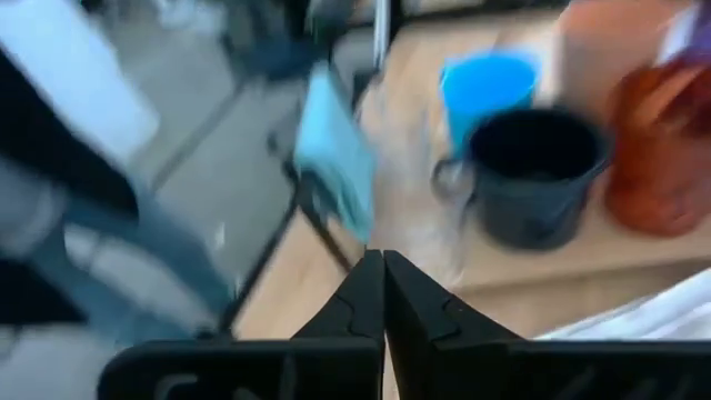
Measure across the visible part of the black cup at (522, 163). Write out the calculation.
True size ≈ 10.9 cm
Edge pixels: (489, 232), (550, 109)
Size in pixels = √((550 − 489)² + (232 − 109)²) = 137 px
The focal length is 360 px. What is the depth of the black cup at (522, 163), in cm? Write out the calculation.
Distance from the camera = focal length × true size / size in pixels = 360 × 10.9 / 137 = 28.6 cm
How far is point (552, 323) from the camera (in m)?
0.298
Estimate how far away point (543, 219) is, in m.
0.263
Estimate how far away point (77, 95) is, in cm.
225.3
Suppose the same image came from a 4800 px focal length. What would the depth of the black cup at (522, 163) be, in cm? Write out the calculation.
Distance from the camera = focal length × true size / size in pixels = 4800 × 10.9 / 137 = 381.9 cm
